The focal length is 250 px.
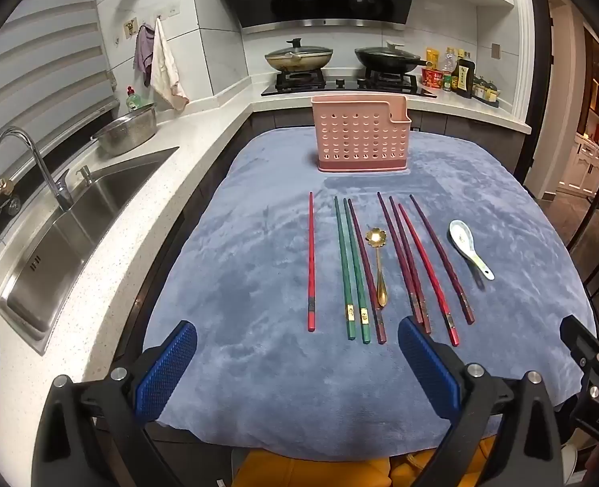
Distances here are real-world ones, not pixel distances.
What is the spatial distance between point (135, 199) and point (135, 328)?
255mm

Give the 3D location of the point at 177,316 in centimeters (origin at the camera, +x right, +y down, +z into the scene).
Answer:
(-15.3, 9.2, 27.2)

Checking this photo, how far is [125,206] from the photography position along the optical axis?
383 mm

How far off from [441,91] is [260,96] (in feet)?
3.05

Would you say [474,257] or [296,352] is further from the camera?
[474,257]

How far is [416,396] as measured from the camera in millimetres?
183

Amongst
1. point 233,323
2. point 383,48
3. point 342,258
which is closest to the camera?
point 233,323

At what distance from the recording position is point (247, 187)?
46.2 cm

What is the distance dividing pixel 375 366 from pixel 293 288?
0.426 ft

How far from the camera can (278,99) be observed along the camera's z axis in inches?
31.84

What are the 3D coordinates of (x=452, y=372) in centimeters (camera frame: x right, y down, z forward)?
(5.3, 4.4, 6.4)

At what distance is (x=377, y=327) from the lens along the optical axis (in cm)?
24.1

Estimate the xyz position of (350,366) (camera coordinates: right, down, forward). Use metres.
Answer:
(0.051, 0.121, 0.218)

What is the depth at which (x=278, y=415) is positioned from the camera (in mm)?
187

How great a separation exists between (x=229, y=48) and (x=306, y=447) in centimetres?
138.4

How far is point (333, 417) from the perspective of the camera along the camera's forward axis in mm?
182

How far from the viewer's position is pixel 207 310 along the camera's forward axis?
10.84 inches

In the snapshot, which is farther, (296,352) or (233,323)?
(233,323)

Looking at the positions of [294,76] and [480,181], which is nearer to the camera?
[480,181]

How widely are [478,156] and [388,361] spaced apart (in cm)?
58.5

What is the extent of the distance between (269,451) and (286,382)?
78mm

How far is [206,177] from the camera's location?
52.6 centimetres

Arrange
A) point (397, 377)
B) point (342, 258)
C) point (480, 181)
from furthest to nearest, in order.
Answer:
point (480, 181), point (342, 258), point (397, 377)
